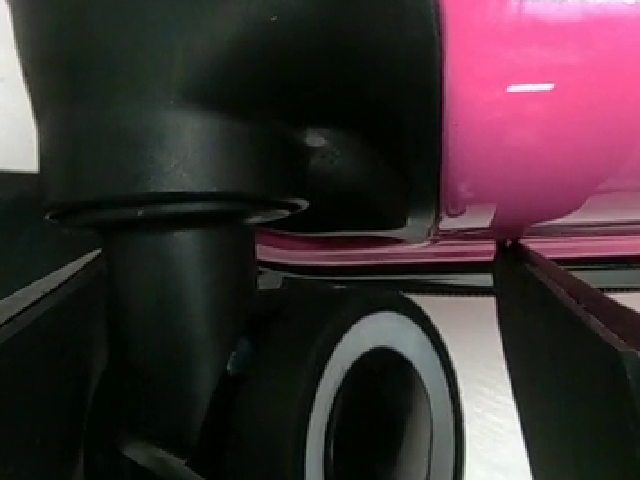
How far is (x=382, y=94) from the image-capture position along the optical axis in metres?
0.109

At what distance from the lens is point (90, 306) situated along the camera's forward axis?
12.9cm

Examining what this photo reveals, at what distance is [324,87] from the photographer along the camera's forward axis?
10.7 cm

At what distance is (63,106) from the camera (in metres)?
0.105

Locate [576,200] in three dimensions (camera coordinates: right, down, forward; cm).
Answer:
(4.6, -0.7, 12.6)

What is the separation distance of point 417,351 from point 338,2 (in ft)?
0.209

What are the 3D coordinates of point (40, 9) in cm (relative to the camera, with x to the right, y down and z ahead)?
(-4.2, -3.4, 10.3)

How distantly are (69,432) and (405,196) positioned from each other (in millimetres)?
69

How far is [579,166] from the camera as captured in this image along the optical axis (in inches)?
4.60

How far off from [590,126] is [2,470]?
3.88 inches

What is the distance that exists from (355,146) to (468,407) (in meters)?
0.217

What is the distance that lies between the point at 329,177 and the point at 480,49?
0.032 m

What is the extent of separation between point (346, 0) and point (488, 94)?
26mm

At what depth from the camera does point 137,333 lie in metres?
0.111

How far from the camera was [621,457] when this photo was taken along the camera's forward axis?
0.088 m

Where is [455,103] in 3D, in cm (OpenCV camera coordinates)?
(2.1, -2.1, 10.9)

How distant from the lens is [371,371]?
12.2 cm

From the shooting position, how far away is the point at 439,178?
12.2 centimetres
